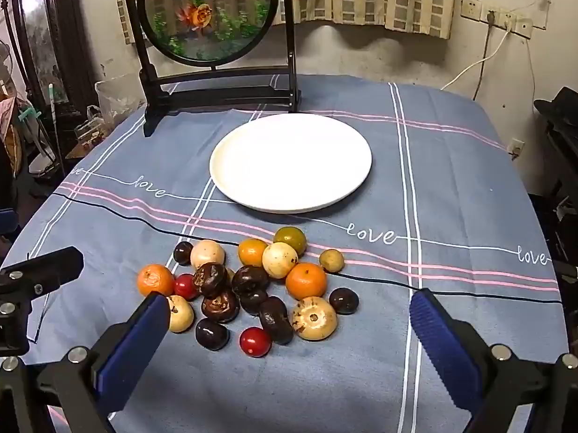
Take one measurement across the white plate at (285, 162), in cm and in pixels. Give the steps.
Physical span ≈ 25.5 cm
Edges: (209, 163), (371, 163)
Apparent span = 371 − 209 = 162 px
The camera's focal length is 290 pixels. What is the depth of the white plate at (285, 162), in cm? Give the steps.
Depth = focal length × physical span ÷ apparent span = 290 × 25.5 ÷ 162 = 45.6 cm
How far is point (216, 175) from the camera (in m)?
0.428
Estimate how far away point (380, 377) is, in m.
0.241
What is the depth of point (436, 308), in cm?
8.5
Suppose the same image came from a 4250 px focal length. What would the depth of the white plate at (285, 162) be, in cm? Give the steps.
Depth = focal length × physical span ÷ apparent span = 4250 × 25.5 ÷ 162 = 669.0 cm
